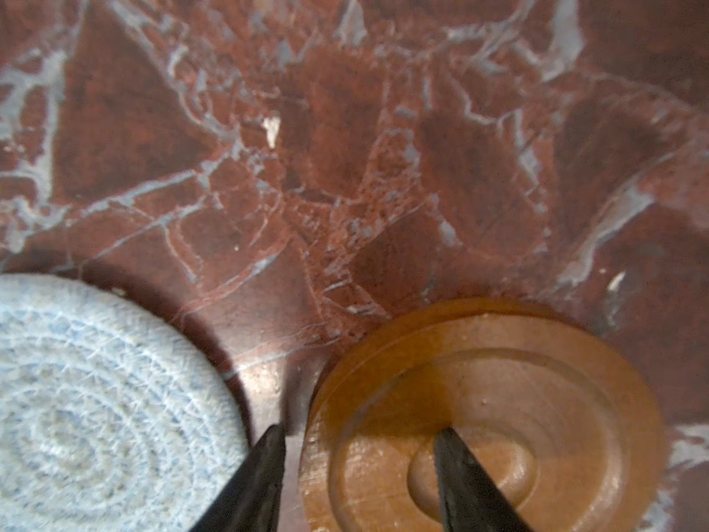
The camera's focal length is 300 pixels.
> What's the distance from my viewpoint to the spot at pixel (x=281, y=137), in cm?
7.6 cm
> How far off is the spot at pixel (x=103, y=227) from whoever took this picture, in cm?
8.3 cm
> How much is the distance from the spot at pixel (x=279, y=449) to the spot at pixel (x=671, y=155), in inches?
5.0 in
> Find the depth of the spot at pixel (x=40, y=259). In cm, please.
8.6 cm
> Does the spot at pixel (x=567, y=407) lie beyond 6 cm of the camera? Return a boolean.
true
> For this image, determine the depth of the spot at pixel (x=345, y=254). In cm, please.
8.4 cm
